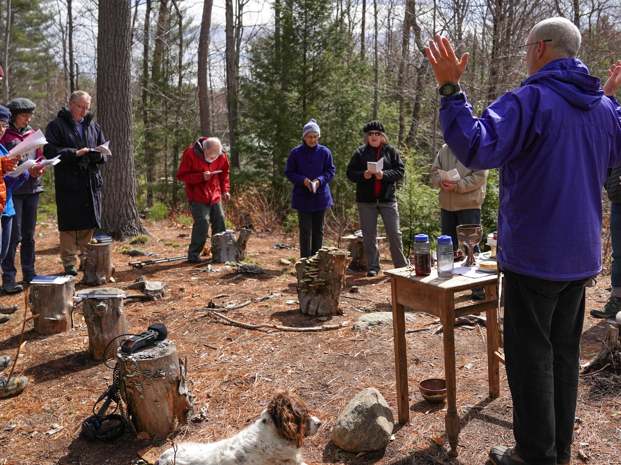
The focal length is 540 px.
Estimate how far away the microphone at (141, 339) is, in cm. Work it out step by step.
Opposite edges: (120, 347), (166, 328)
Physical size across the view ≈ 33.5 cm
Size in the image = sqrt((166 - 120)^2 + (347 - 328)^2) = 50 px
Distance from the camera = focal length * physical size / size in the image = 540 * 33.5 / 50 = 361.8 cm
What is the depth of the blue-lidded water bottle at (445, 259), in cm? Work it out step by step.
Opposite edges: (444, 235), (446, 278)
Physical size across the view ≈ 25.9 cm
Size in the image = sqrt((446 - 444)^2 + (278 - 235)^2) = 43 px
Distance from the camera = focal length * physical size / size in the image = 540 * 25.9 / 43 = 325.3 cm
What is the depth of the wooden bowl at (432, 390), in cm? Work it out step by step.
Opposite edges: (419, 390), (447, 390)
Physical size across the view ≈ 19.3 cm
Size in the image = 447 - 419 = 28 px
Distance from the camera = focal length * physical size / size in the image = 540 * 19.3 / 28 = 372.2 cm
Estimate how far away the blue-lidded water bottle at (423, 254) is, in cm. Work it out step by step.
Opposite edges: (421, 233), (423, 276)
Physical size across the view ≈ 25.9 cm
Size in the image = sqrt((423 - 421)^2 + (276 - 233)^2) = 43 px
Distance from the camera = focal length * physical size / size in the image = 540 * 25.9 / 43 = 325.3 cm
